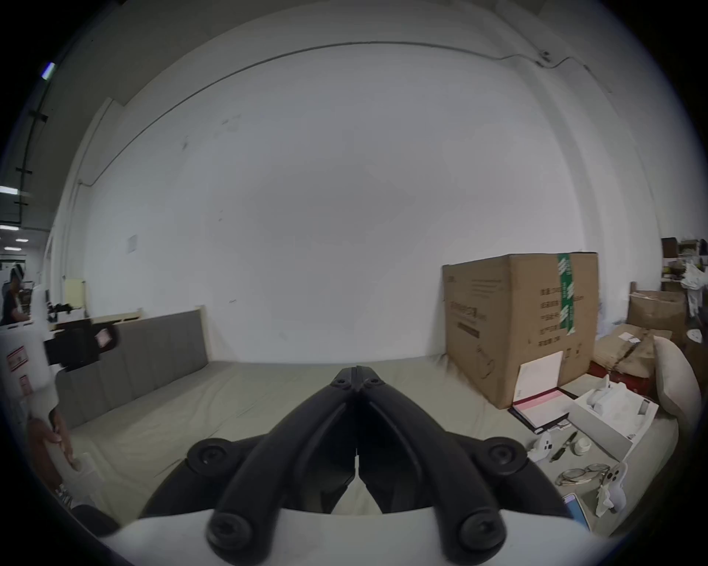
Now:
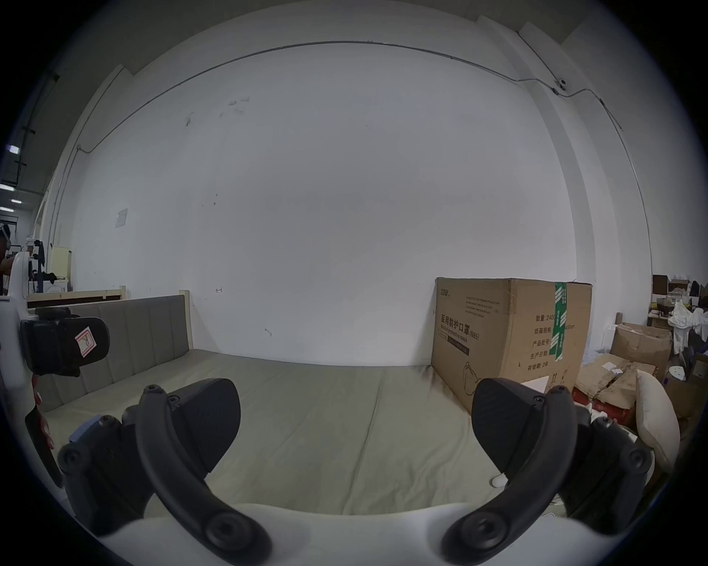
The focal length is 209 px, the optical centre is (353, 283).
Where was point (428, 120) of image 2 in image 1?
[414, 112]
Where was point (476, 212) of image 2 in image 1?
[474, 197]
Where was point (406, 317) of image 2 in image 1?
[416, 308]
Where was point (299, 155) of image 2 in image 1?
[295, 164]
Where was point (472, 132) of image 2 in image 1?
[460, 118]
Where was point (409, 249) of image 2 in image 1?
[411, 241]
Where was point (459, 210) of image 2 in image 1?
[456, 196]
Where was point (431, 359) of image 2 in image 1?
[446, 347]
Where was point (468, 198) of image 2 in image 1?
[464, 184]
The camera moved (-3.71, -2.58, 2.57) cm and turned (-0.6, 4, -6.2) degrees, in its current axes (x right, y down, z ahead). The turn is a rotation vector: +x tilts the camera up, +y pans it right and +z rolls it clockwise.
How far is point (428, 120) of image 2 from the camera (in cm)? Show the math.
Same point in image 1: (414, 112)
Lens distortion: too large to triangulate
Estimated depth ≈ 107.3 cm
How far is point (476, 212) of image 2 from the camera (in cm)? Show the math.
Same point in image 1: (474, 197)
Lens distortion: too large to triangulate
Estimated depth ≈ 108.3 cm
